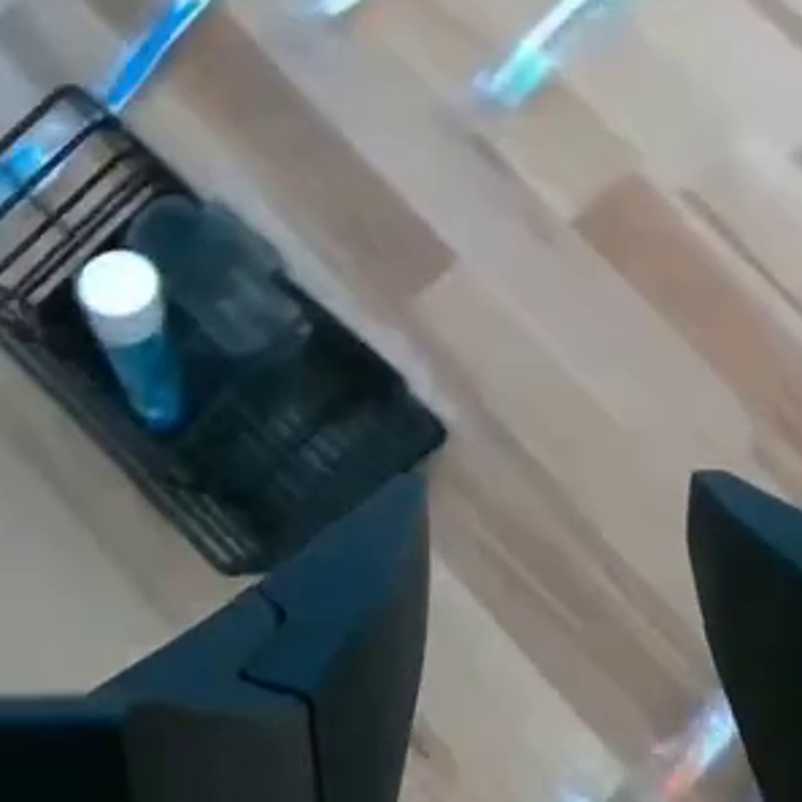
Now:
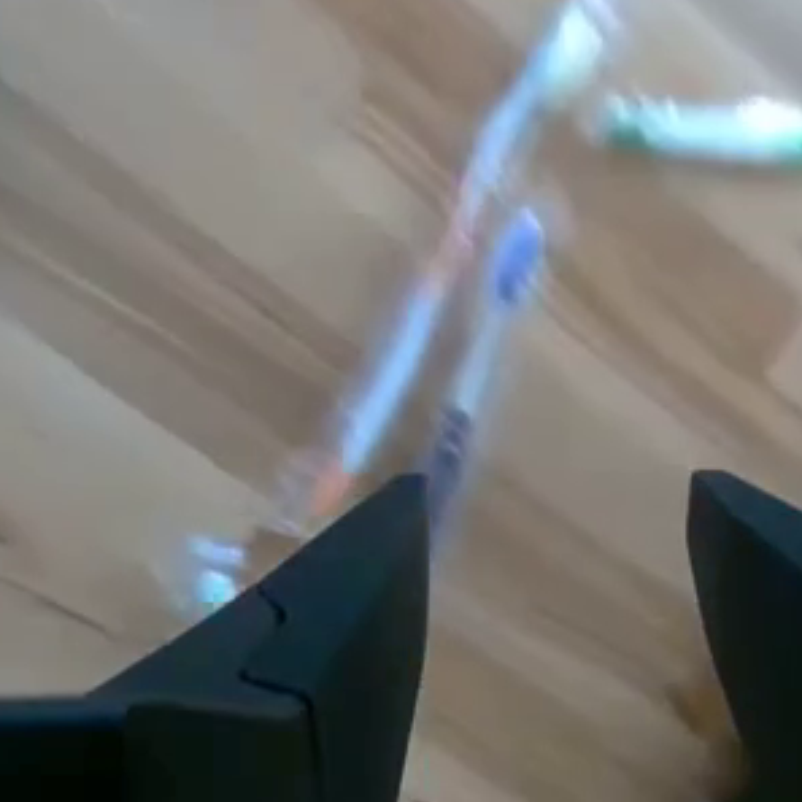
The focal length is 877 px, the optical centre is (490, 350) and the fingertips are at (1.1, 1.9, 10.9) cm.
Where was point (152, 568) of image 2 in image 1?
out of view
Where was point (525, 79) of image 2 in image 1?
out of view
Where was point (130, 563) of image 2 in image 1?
out of view
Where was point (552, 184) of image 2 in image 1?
out of view
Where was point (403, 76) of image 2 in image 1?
[790, 451]
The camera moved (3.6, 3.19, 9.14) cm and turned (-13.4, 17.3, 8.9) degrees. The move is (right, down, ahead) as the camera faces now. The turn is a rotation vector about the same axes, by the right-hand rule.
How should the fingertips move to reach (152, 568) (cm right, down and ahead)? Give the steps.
In image 1: out of view, so can't triangulate
Depth by eye: about 25.3 cm
Right of the camera = (x - centre x) * depth / focal length = (152 - 490) * 25.3 / 877 = -9.8 cm
Down from the camera = (y - centre y) * depth / focal length = (568 - 350) * 25.3 / 877 = 6.3 cm
From the fingertips = (right, down, depth) - fingertips = (-9.8, 6.3, 25.3) - (1.1, 1.9, 10.9) = (-10.9, 4.4, 14.4) cm
Between the fingers? no
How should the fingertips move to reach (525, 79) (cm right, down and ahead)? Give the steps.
In image 1: out of view, so can't triangulate
Depth by eye: about 29.2 cm
Right of the camera = (x - centre x) * depth / focal length = (525 - 490) * 29.2 / 877 = 1.2 cm
Down from the camera = (y - centre y) * depth / focal length = (79 - 350) * 29.2 / 877 = -9.0 cm
From the fingertips = (right, down, depth) - fingertips = (1.2, -9.0, 29.2) - (1.1, 1.9, 10.9) = (0.1, -10.9, 18.3) cm
Between the fingers? no
